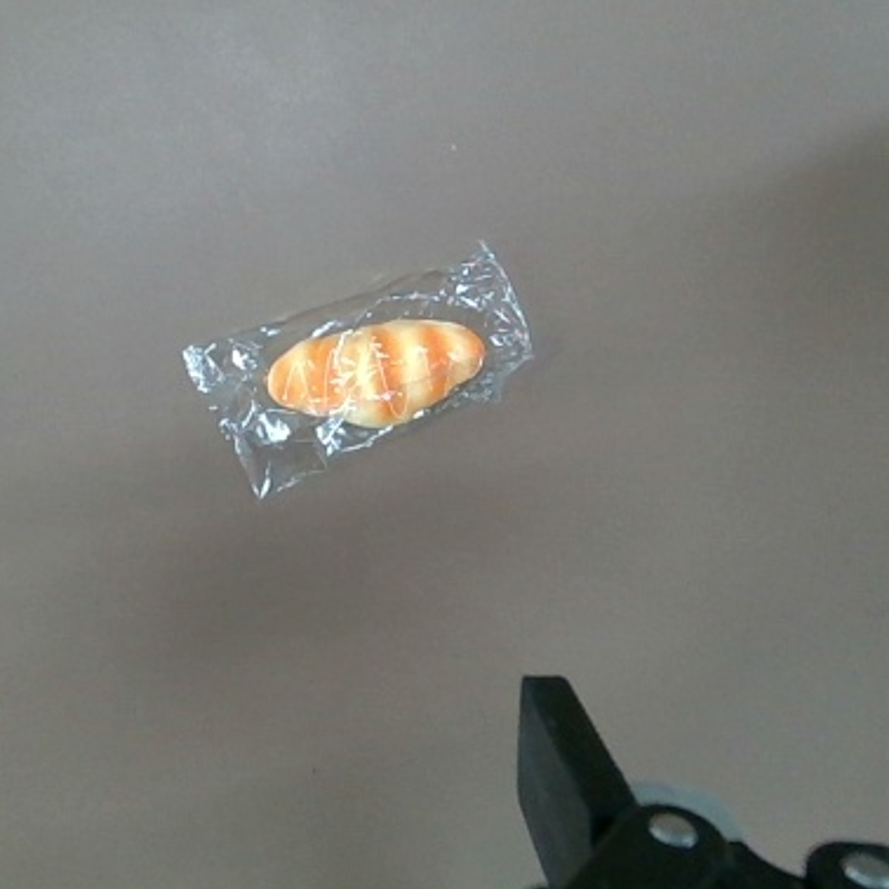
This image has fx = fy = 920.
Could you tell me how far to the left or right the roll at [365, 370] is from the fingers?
That's 1.8 in right.
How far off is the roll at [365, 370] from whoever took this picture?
I'd estimate 21.5 in.
